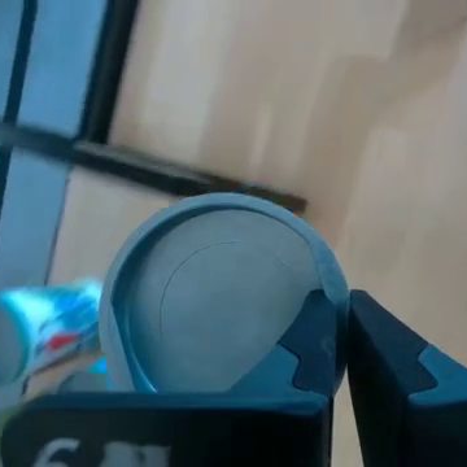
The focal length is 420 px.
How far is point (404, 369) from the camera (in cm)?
6.6
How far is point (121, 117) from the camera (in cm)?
39.3
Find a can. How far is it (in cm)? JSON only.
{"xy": [29, 324], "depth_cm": 27.3}
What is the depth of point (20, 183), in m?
1.520
